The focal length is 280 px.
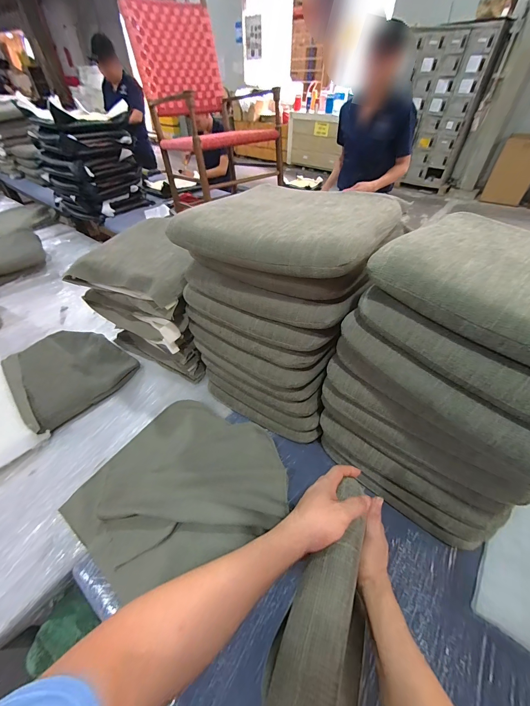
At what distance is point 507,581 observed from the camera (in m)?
0.625

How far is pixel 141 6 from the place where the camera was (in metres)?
1.306

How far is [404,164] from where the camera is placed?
59.66 inches

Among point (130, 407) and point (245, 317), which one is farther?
point (130, 407)

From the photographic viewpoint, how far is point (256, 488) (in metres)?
0.795

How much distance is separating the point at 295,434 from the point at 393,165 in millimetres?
1557

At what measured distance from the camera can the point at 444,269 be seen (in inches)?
15.63

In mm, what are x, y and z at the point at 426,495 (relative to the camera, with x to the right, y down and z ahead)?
(364, 320, 637)

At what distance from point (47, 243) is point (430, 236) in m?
2.221

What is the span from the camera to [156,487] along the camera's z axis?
0.793 meters

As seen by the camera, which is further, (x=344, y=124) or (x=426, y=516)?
(x=344, y=124)

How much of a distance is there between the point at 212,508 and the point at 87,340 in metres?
0.925

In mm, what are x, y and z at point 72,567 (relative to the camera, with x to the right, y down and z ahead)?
(-464, 517, 681)

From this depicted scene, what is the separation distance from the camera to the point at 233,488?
0.803 metres

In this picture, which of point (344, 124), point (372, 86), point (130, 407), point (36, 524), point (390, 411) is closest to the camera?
point (390, 411)

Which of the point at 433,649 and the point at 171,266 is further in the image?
the point at 171,266

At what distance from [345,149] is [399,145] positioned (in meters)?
0.289

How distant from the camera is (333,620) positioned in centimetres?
31.7

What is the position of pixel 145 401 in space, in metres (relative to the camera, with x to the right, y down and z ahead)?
(-0.435, 0.177, 1.028)

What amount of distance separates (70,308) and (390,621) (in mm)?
1658

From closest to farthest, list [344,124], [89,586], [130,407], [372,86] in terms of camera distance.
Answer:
[89,586], [130,407], [372,86], [344,124]

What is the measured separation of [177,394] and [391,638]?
86.3 cm

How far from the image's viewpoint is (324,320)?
56.4cm
